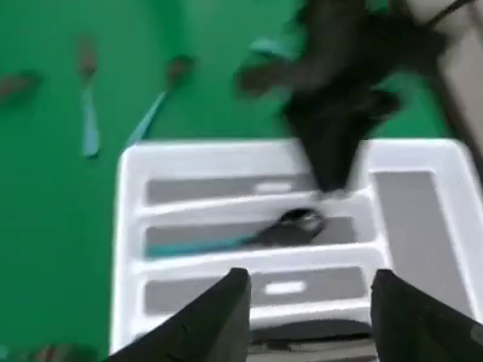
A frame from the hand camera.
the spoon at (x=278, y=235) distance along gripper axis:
28.7 centimetres
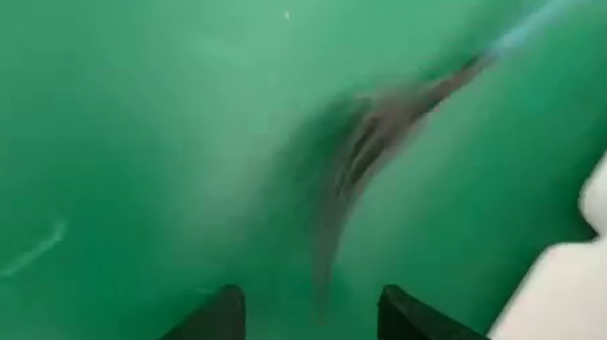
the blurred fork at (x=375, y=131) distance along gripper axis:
2.1 centimetres
